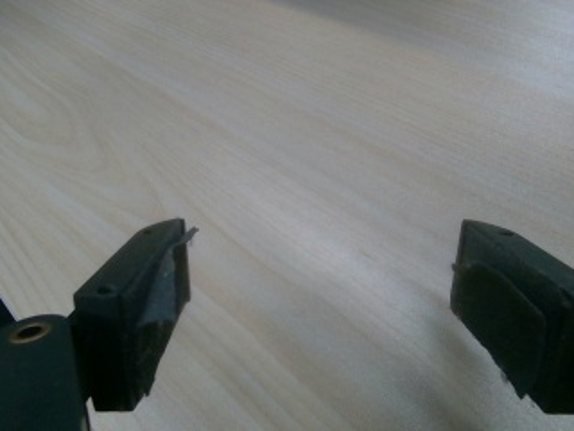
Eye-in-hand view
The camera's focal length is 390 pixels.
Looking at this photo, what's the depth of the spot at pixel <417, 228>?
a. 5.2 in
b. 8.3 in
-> a
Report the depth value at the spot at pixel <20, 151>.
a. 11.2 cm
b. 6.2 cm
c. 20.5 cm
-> c
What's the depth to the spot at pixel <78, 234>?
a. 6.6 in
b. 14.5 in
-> a
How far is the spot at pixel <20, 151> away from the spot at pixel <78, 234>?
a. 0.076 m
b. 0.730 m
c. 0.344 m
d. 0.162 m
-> a
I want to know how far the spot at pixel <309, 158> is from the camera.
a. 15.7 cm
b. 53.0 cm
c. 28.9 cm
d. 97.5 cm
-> a
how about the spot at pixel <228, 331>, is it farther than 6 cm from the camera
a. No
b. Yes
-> b
